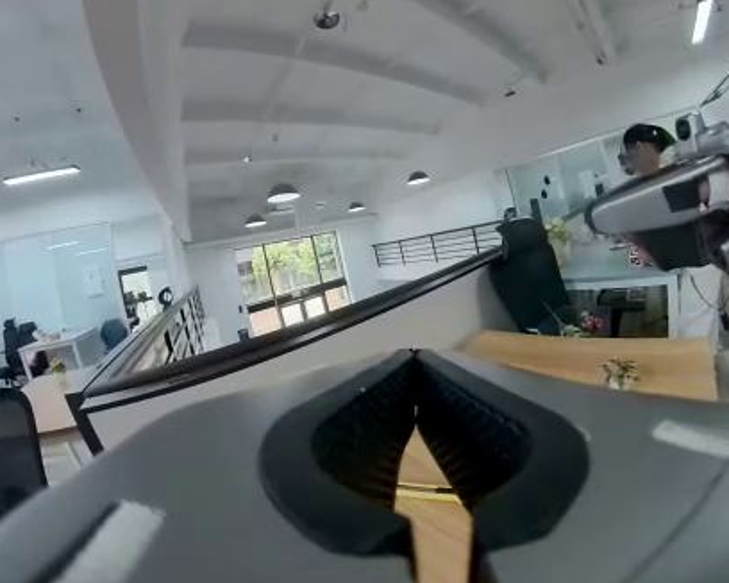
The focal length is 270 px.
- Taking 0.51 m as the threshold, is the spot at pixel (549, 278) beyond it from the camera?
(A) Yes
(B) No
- A
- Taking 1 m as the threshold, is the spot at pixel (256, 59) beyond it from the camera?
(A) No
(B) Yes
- B
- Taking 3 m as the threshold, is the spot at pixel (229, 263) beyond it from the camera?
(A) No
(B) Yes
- B
